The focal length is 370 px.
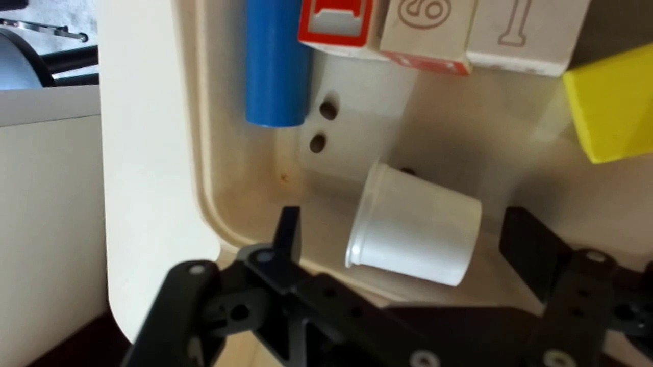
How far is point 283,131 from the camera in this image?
0.20 meters

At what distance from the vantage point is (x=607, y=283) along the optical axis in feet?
0.31

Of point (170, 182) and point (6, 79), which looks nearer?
point (170, 182)

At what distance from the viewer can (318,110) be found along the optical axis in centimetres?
19.0

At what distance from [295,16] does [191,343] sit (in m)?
0.14

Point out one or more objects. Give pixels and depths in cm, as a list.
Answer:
- white block [527,35]: 11.4 cm
- smooth blue cylinder [278,67]: 17.0 cm
- bright yellow block [614,107]: 11.0 cm
- pale beige clamshell box [201,128]: 18.4 cm
- red-and-white block [336,26]: 14.2 cm
- cream block [428,30]: 12.7 cm

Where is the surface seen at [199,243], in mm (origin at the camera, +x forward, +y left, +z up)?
(275, 95, -43)

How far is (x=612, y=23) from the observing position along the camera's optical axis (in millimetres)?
127

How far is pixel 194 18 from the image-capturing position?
164 mm

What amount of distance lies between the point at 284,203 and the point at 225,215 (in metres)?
0.03

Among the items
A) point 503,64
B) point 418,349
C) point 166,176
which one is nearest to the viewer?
point 418,349

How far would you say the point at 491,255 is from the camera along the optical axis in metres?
0.17

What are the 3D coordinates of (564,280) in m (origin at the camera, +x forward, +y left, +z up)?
(0.096, -0.061, -0.025)

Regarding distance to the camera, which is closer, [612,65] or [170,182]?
[612,65]

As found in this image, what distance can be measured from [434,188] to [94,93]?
84.4 centimetres

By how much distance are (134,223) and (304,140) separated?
18.8 centimetres

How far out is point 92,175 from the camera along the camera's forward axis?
74.6 cm

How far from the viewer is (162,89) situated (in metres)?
0.24
